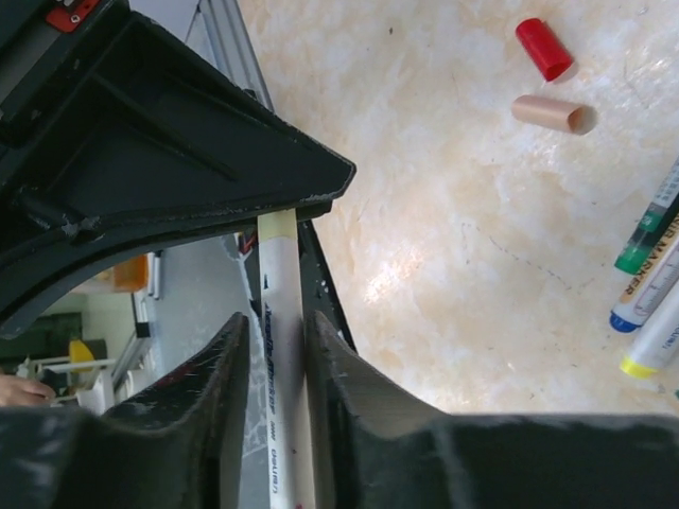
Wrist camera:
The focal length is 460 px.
Relative to my gripper, is the blue cap located at 623,326 on the left or the right? Right.
How far does the red cap located at 544,50 sit from the gripper fingertips? 17.8 cm.
Along the gripper's pointing direction, how far is the fingertip plane from the blue cap located at 623,326? 1.6 cm.
